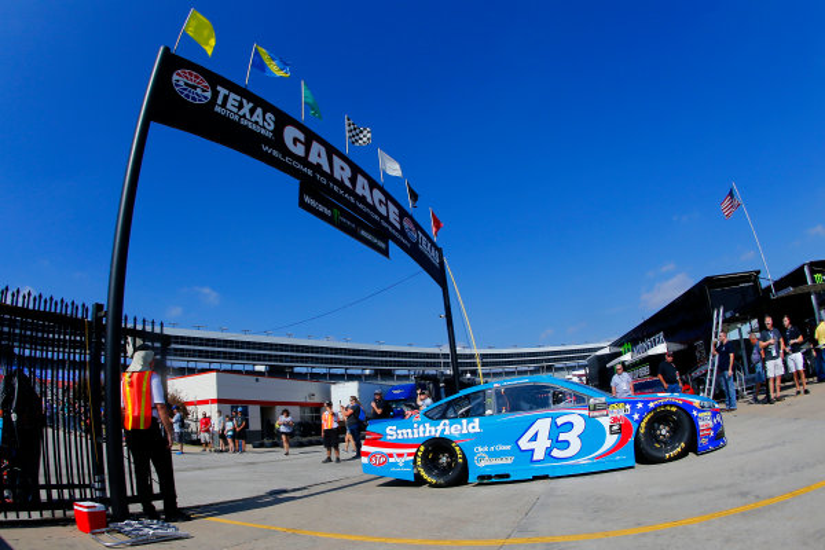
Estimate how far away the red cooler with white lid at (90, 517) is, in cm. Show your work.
Endpoints: (74, 517), (106, 517)
Real size ≈ 30.8 cm
Apparent size = 106 - 74 = 32 px
Focal length ≈ 510 px
Depth = focal length × real size / apparent size = 510 × 30.8 / 32 = 490.9 cm
